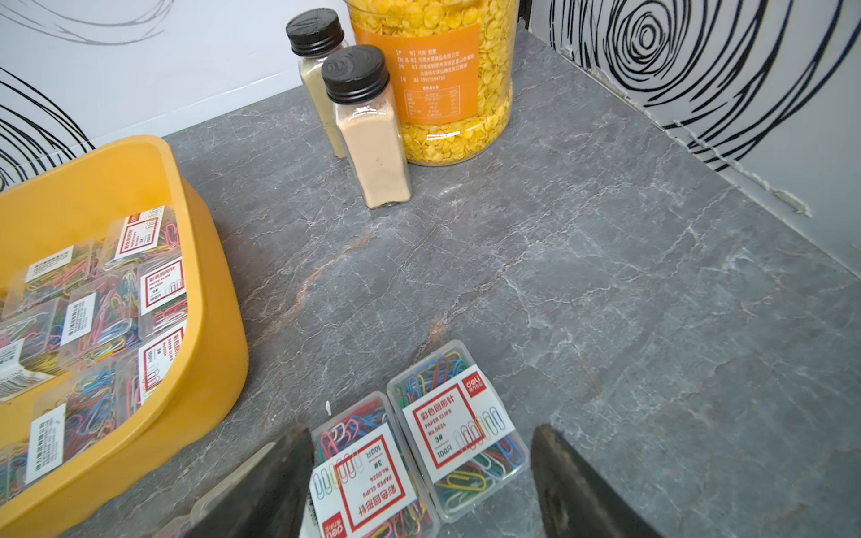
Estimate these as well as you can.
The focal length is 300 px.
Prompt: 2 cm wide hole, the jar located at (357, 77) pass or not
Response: no

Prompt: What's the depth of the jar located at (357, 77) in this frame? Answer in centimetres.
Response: Approximately 18.4 cm.

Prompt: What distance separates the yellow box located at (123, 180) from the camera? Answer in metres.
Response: Roughly 0.261 m from the viewpoint.

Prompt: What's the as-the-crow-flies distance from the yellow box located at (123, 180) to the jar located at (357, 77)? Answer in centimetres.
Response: Estimated: 23.5 cm.

